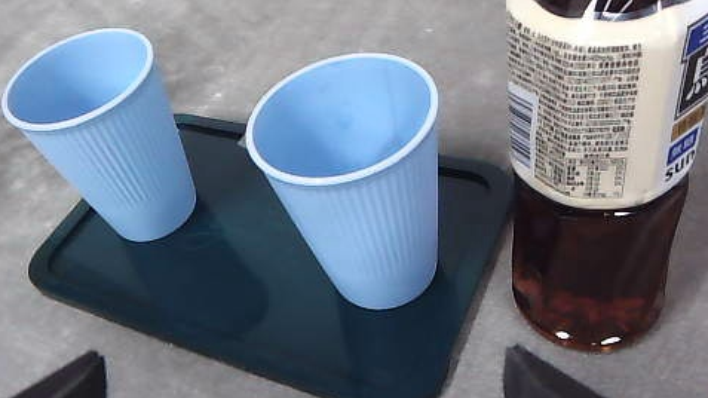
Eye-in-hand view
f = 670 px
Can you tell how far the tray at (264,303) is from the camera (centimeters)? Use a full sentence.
The distance from the camera to the tray at (264,303) comes out to 35.2 cm.
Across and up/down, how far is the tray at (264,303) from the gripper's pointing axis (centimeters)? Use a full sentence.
To center the tray at (264,303) on the tool axis, the gripper moves 2.1 cm to the left and 10.2 cm down.
